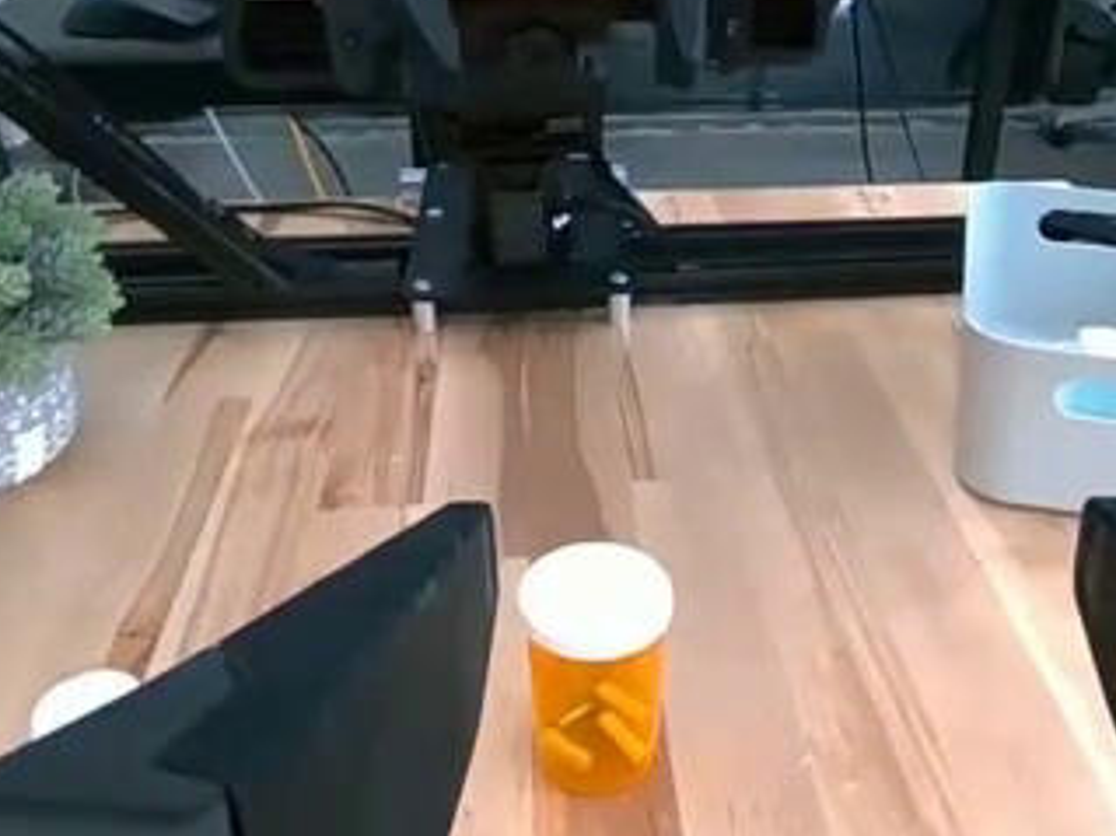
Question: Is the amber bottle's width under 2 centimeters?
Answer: No.

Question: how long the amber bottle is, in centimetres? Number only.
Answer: 7.7

